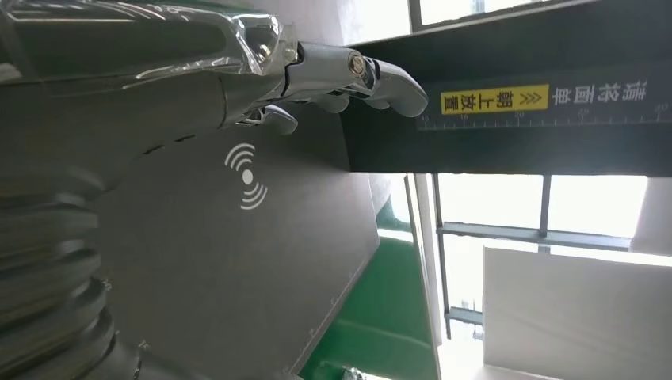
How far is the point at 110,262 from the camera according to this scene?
17.3cm

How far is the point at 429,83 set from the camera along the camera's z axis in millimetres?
310

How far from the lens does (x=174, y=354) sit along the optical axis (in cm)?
21.0

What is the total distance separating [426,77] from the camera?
310 mm

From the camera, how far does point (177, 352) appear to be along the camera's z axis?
0.212 meters
